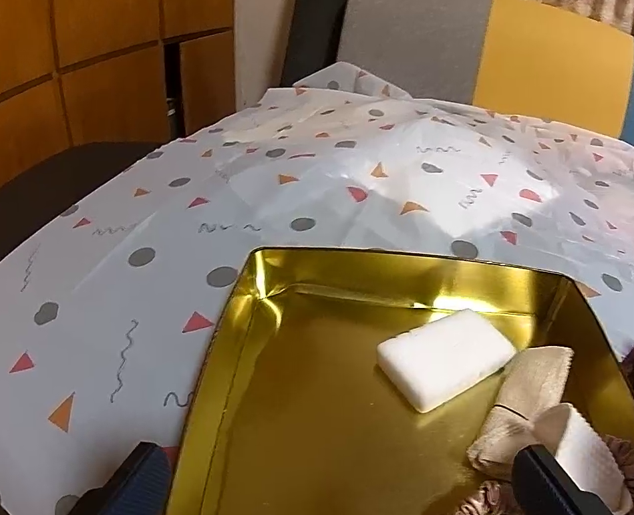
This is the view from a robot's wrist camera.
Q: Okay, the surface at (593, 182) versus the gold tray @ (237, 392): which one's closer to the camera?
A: The gold tray @ (237, 392)
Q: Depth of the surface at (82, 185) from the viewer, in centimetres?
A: 59.5 centimetres
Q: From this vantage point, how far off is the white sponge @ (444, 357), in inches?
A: 10.6 inches
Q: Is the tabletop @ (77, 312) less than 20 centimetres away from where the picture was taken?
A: Nope
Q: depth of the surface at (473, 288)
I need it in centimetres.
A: 33.3 centimetres
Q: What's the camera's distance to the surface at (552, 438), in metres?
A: 0.173 metres
